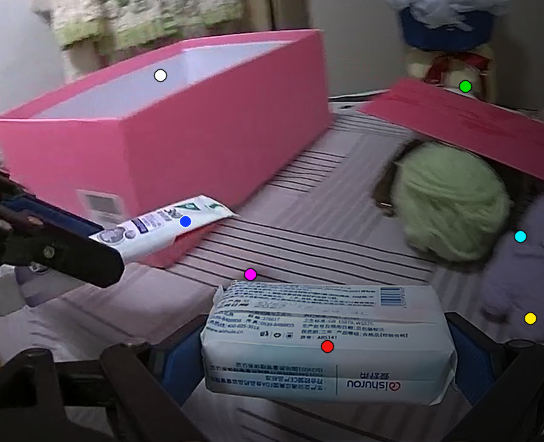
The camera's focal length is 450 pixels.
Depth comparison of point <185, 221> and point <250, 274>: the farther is point <250, 274>.
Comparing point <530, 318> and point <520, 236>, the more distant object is point <520, 236>.
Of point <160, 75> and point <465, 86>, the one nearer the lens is point <160, 75>.
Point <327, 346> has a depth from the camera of twelve centimetres.
